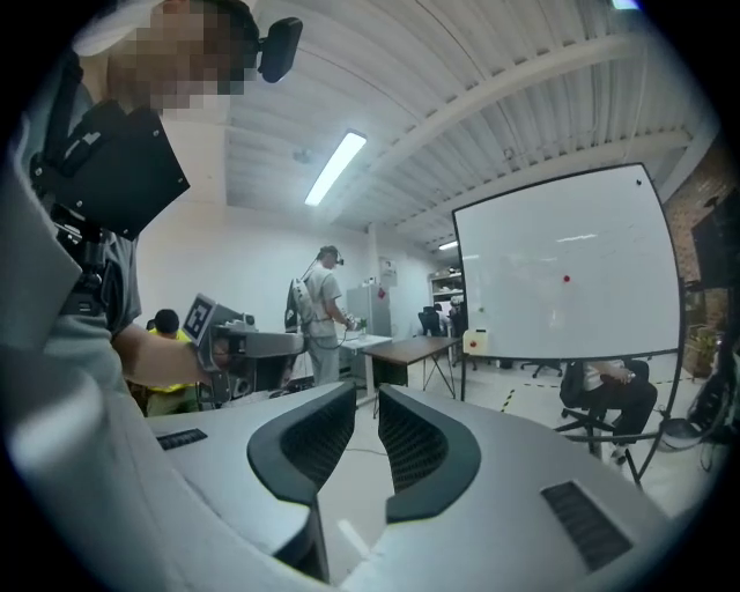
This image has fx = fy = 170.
whats closer to the camera pixel (x=426, y=348) or pixel (x=254, y=198)
pixel (x=426, y=348)
Please give distance of pixel (x=371, y=280) from pixel (x=254, y=198). Use metres. Digits only.
2.93
Distance of pixel (x=508, y=176) from the lens? Use metres. Digits only.
2.36
Compute the depth of pixel (x=437, y=294) in camera coordinates. Use metres. Digits only.
5.58
Camera distance of pixel (x=274, y=138)? Use metres. Digits only.
1.71
